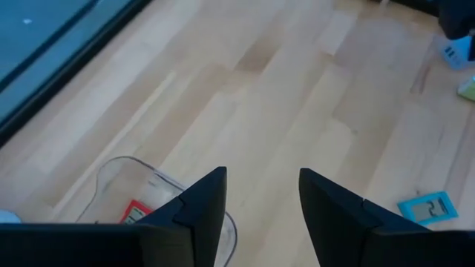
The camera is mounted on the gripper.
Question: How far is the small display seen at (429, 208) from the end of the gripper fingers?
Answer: 34.3 cm.

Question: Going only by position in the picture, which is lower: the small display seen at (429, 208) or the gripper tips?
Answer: The small display seen at (429, 208).

